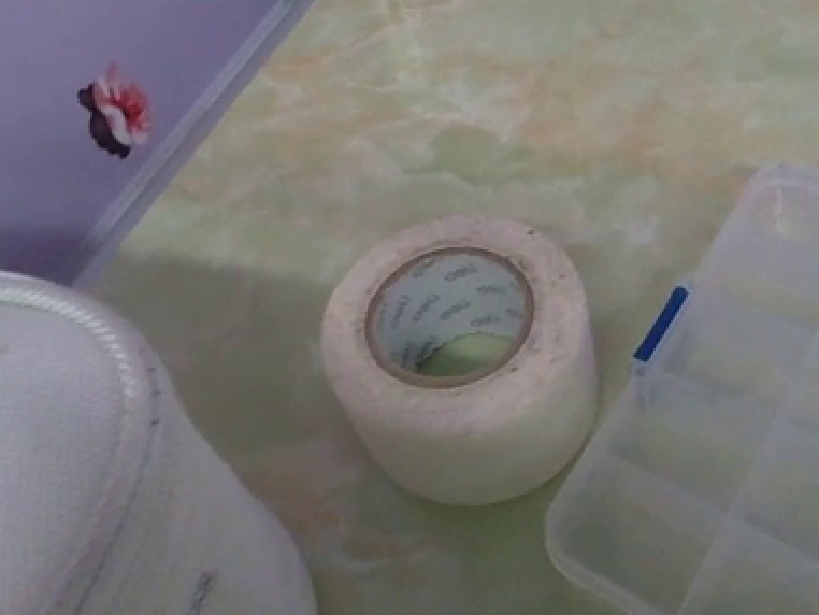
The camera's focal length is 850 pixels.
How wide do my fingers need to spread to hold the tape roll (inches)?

2.4 inches

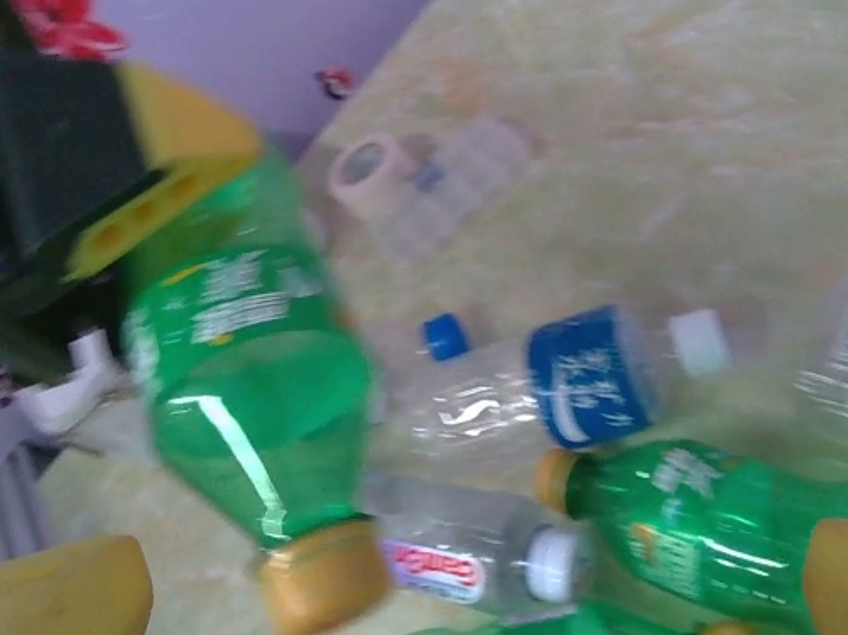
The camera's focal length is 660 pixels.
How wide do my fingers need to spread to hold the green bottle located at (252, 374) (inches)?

2.2 inches

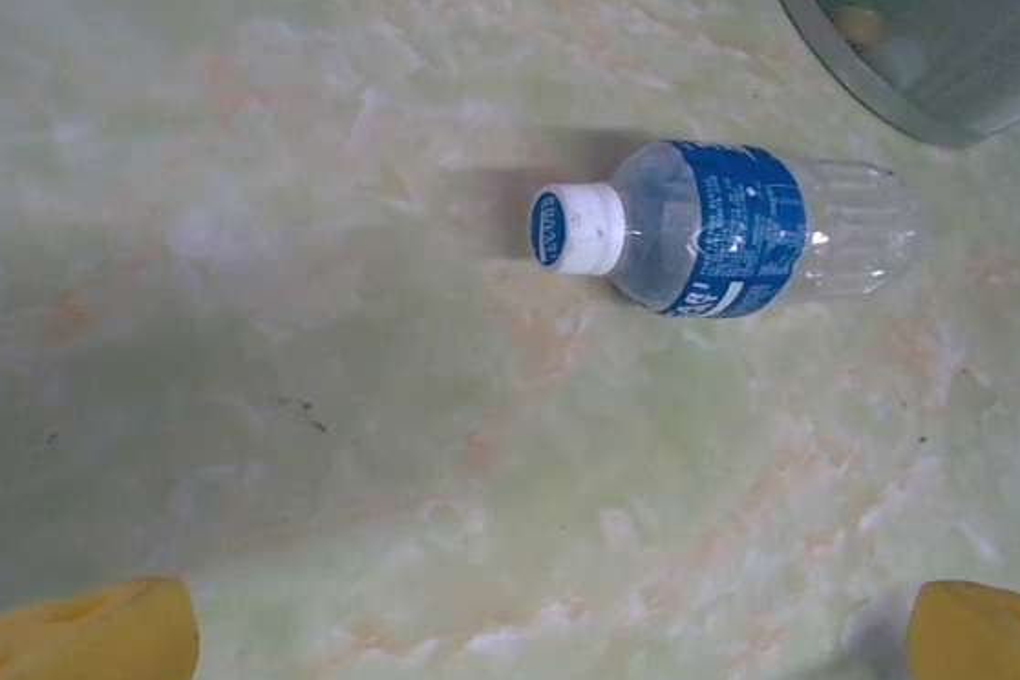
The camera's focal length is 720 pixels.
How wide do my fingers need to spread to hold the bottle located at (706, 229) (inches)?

2.3 inches

